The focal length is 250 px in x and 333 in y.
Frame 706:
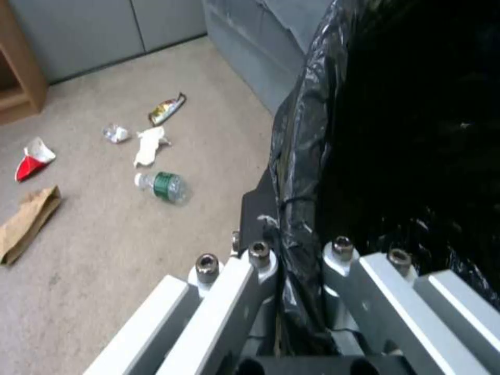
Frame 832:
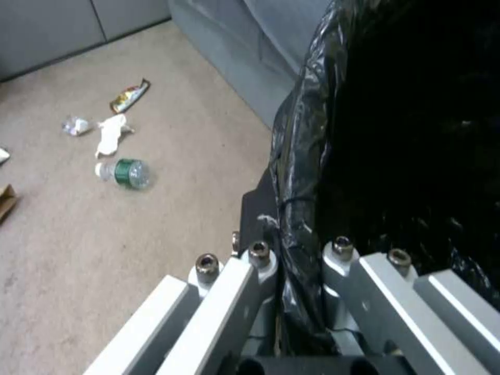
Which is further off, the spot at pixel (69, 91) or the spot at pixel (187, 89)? the spot at pixel (69, 91)
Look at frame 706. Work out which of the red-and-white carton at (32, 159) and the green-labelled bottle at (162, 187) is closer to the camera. the green-labelled bottle
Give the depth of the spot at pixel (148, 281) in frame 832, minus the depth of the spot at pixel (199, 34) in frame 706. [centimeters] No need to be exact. -111cm
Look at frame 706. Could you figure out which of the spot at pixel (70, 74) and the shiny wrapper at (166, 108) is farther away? the spot at pixel (70, 74)
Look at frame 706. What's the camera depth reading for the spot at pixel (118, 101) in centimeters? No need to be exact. 121cm
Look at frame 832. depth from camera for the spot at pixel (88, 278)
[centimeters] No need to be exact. 56cm
